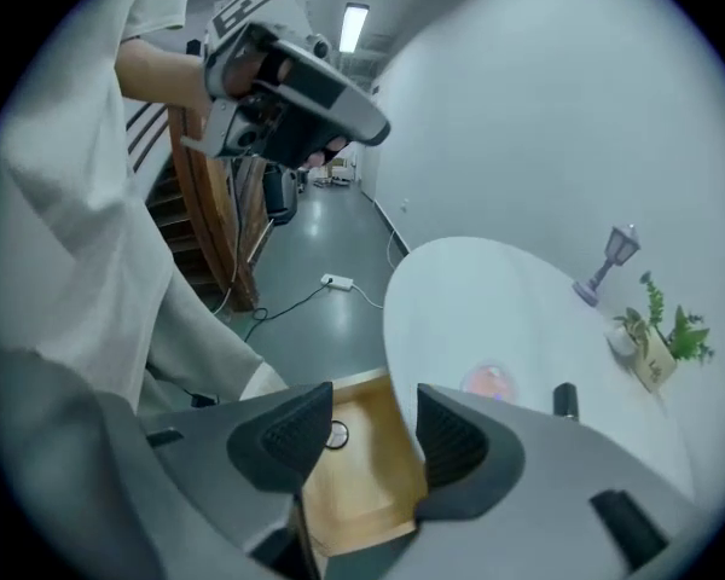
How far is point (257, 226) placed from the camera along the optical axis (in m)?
1.529

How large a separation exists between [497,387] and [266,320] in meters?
1.185

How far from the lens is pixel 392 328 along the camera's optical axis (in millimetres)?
173

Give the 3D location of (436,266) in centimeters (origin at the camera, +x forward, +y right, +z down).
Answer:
(25.9, 11.1, -3.6)

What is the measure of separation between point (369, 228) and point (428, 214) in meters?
0.960

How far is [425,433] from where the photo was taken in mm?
76

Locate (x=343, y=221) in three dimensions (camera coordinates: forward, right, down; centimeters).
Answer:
(217.7, -23.5, -83.8)

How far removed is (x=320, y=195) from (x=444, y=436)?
135.89 inches

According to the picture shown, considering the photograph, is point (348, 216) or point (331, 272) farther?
point (348, 216)

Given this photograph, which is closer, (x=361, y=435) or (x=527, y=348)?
(x=527, y=348)

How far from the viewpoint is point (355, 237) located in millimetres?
1900

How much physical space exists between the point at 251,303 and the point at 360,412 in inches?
41.59

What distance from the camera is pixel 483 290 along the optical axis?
227 mm

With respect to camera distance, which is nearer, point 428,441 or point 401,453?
point 428,441

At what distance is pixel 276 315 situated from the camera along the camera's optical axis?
1102 millimetres

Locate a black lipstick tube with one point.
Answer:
(566,400)

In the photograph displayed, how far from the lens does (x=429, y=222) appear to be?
1.223 meters

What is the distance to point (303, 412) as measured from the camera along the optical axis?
6.9 cm

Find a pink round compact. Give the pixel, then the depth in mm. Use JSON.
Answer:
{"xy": [487, 378], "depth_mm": 135}

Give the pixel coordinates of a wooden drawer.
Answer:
[360,476]
